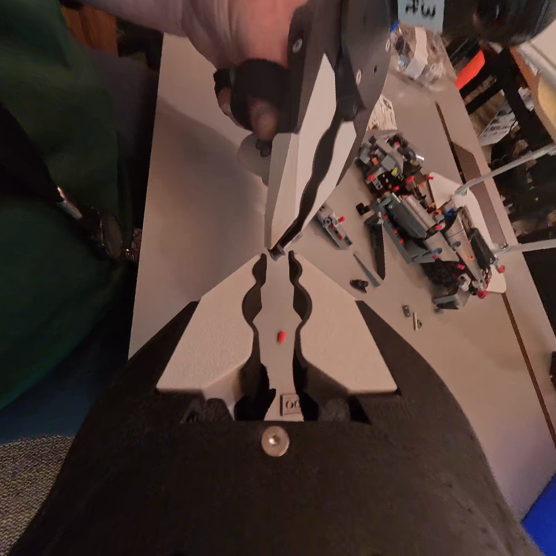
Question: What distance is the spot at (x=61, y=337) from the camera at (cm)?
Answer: 14.6 cm

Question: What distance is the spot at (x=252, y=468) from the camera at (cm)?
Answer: 4.5 cm

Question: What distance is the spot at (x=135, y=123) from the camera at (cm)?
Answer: 24.3 cm

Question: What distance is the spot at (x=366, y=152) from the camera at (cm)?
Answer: 32.5 cm

